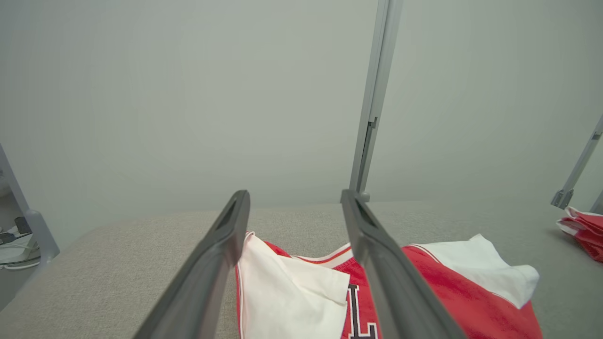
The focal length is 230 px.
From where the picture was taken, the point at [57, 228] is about 63.9 cm away.
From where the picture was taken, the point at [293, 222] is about 41.1 cm away.
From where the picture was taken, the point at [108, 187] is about 61.6 cm away.
